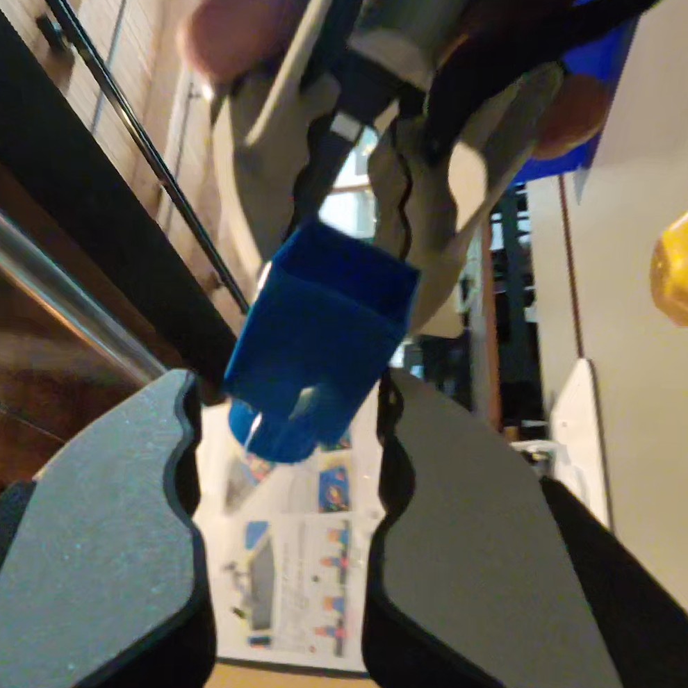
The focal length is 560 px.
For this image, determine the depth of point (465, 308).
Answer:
Around 218.6 cm.
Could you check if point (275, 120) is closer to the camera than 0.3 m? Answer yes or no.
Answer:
Yes.
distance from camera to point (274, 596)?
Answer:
Around 52.3 cm.
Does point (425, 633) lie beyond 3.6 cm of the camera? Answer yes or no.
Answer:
Yes.
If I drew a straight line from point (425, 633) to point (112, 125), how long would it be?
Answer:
Around 536.3 cm.
